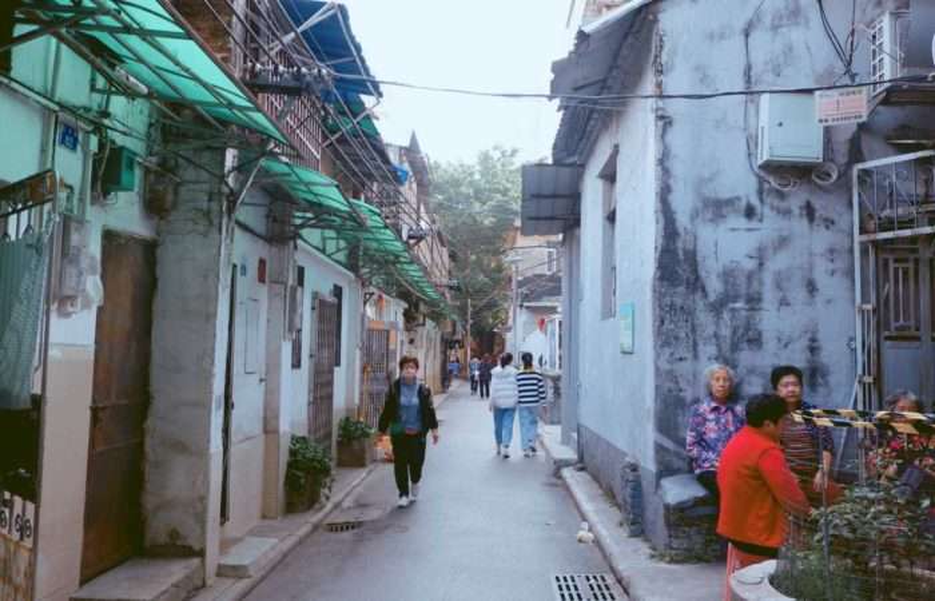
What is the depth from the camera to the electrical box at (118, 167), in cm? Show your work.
Edge pixels: (118, 146), (118, 192)
Physical span across the view ≈ 32.5 cm
Apparent span = 192 - 146 = 46 px
Focal length ≈ 780 px
Depth = focal length × physical span / apparent span = 780 × 32.5 / 46 = 551.1 cm
